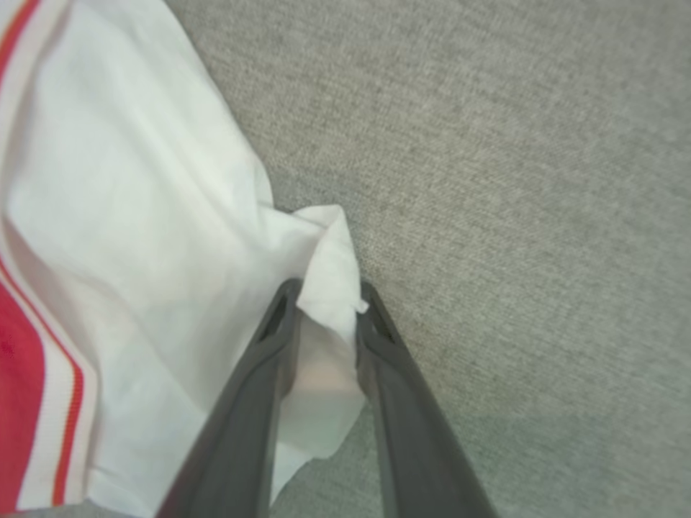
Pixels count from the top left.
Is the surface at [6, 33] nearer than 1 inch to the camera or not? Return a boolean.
False
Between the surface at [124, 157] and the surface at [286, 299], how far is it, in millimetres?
56 millimetres
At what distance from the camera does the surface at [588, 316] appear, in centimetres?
Roughly 10.1 centimetres from the viewpoint.
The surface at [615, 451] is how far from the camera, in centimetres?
Roughly 10.7 centimetres from the viewpoint.
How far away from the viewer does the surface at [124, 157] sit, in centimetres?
The camera is 8.5 centimetres from the surface at [124, 157].
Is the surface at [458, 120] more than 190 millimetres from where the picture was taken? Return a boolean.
False
